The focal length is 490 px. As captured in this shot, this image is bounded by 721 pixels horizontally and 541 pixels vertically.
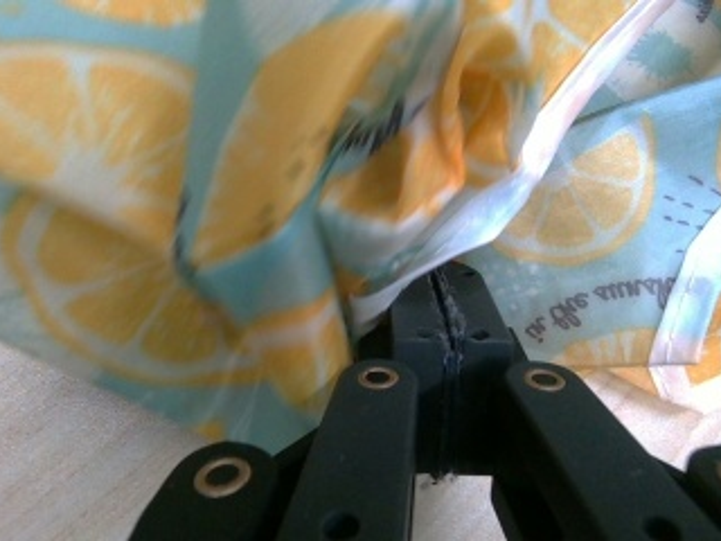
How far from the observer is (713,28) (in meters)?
0.12

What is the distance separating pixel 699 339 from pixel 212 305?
0.10 m

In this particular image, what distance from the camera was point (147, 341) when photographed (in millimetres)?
84

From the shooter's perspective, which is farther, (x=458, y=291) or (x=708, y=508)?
(x=458, y=291)

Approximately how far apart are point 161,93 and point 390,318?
0.06 m

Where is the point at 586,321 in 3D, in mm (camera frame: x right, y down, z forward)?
(47, 11, 99)

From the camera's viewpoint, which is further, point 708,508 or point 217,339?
point 217,339

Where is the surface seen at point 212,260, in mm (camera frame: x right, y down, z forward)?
(-23, -2, 79)

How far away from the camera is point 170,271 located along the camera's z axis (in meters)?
0.08

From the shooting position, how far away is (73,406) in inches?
3.96

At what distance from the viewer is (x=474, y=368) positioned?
0.08 metres

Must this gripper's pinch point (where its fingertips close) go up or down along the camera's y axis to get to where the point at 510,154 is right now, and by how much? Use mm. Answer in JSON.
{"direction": "up", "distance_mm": 28}

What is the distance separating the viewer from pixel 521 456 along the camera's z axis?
0.207ft

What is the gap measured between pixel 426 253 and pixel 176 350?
0.05 meters

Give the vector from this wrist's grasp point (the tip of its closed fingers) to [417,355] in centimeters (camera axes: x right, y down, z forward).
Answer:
(-0.7, 0.6, -3.6)

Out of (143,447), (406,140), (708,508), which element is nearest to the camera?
(708,508)

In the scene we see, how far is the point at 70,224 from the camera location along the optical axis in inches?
3.18

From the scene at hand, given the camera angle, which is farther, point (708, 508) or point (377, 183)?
point (377, 183)

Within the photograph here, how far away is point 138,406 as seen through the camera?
0.09 metres

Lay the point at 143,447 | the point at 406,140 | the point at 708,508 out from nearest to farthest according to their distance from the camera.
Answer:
the point at 708,508 < the point at 406,140 < the point at 143,447

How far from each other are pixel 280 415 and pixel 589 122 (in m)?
0.09

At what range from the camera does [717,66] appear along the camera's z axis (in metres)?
0.12

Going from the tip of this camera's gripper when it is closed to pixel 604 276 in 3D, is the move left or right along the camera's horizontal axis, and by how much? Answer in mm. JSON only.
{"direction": "right", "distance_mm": 36}

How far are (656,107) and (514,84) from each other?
0.05 m

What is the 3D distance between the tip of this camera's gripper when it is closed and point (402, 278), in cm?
2.8

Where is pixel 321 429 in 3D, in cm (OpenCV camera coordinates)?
(-0.5, 1.9, 6.0)
